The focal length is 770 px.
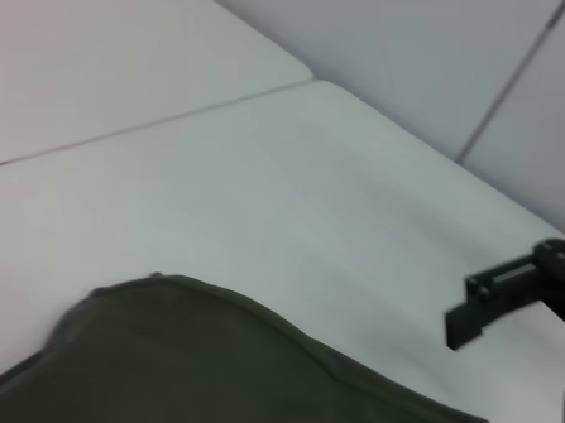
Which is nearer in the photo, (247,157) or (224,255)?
(224,255)

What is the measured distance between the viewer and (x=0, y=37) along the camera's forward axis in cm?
60.0

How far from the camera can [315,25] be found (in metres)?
0.855

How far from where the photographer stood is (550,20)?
2.410ft

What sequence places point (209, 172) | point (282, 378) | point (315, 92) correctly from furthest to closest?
1. point (315, 92)
2. point (209, 172)
3. point (282, 378)

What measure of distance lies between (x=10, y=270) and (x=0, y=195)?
65mm

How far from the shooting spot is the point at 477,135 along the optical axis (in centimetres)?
80.8

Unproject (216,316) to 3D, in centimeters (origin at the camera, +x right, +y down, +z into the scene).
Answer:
(-3.8, 6.0, 43.7)

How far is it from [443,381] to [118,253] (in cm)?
21.9

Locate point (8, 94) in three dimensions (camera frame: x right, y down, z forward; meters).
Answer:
(-0.188, -0.081, 0.539)

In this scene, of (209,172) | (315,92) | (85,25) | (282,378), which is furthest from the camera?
(315,92)

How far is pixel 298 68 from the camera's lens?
84.6 cm

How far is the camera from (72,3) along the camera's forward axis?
71.4 centimetres

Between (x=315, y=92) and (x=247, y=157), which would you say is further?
(x=315, y=92)

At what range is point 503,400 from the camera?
1.644 ft

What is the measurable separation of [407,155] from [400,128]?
0.213 feet

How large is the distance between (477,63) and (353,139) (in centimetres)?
15.2

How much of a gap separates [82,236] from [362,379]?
182 millimetres

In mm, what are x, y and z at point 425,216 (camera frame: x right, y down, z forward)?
(126, 5, 681)

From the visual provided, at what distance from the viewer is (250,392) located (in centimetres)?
40.3

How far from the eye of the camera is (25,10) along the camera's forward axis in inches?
25.83

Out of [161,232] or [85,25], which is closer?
[161,232]

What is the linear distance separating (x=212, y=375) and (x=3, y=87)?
0.895 ft
